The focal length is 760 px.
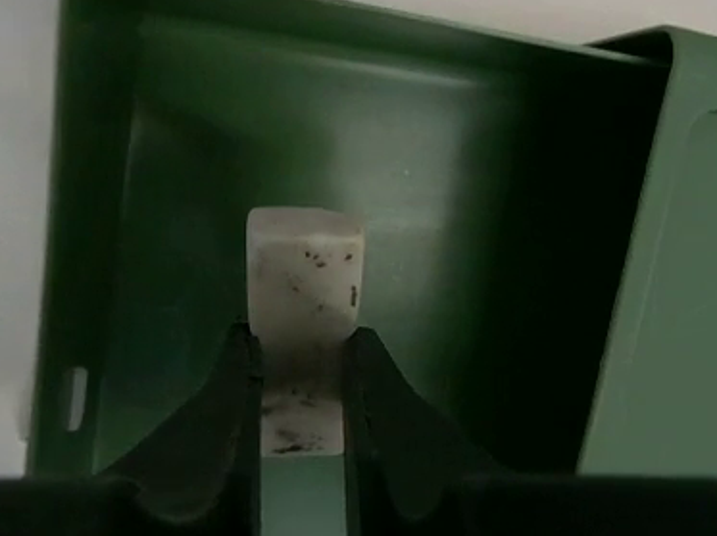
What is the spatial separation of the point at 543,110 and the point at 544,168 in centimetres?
1.5

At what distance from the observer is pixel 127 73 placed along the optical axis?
0.571 ft

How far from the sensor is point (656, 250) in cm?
14.5

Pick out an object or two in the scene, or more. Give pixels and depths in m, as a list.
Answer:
- pulled-out green drawer (173, 145): 0.189 m

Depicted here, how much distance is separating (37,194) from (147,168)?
16.4 cm

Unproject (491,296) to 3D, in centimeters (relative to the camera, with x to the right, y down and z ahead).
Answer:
(3.6, 0.8, 21.0)

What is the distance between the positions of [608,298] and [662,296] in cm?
1.0

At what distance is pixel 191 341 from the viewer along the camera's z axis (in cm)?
20.3

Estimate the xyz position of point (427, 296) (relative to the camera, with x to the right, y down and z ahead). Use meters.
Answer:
(0.019, 0.008, 0.208)

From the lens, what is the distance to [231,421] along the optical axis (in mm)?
95

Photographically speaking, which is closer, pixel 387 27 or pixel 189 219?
pixel 387 27

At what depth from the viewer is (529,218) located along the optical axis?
20.0 cm

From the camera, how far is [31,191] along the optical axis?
32.5 centimetres

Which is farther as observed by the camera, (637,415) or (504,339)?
(504,339)

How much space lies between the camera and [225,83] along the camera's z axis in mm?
186

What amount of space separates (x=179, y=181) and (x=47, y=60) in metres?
0.167

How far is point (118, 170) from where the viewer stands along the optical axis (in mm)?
180

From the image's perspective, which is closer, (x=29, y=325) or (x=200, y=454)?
(x=200, y=454)
